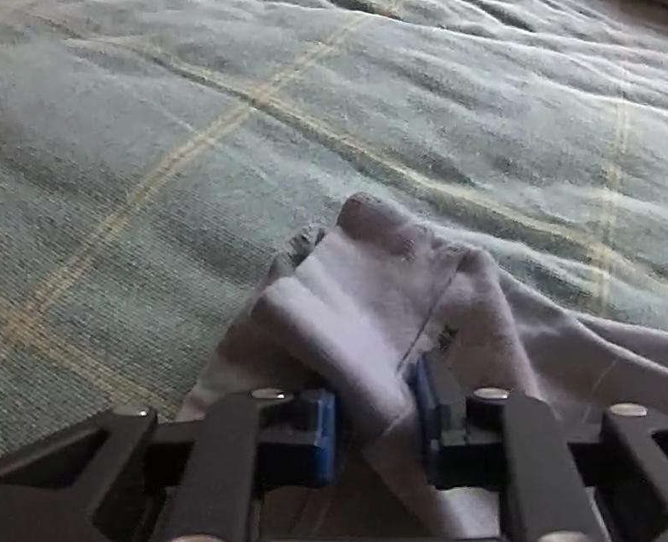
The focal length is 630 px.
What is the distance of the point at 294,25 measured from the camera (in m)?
0.324

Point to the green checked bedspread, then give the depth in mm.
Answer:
[136, 70], 267 mm

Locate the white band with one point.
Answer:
[364,316]

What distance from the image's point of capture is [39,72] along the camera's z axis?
0.832 ft

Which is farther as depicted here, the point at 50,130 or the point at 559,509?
the point at 50,130

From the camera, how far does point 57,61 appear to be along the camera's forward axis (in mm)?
262

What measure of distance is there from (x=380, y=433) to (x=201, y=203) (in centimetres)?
10.7

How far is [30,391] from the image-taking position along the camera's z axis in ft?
0.514

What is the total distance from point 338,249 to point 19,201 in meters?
0.113

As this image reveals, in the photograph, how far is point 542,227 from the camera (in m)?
0.240

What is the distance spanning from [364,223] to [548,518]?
0.126m

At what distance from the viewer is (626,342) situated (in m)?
0.190

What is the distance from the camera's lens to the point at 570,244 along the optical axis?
9.26 inches

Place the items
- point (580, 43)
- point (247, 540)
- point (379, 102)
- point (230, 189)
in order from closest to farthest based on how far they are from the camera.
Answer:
point (247, 540), point (230, 189), point (379, 102), point (580, 43)

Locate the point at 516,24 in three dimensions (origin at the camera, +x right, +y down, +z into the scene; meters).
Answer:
(0.127, -0.173, 0.409)

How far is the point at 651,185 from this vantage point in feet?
0.920

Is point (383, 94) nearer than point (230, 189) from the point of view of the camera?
No

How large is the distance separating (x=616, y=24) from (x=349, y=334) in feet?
1.480

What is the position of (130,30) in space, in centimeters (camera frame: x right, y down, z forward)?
(-10.5, -12.0, 29.4)
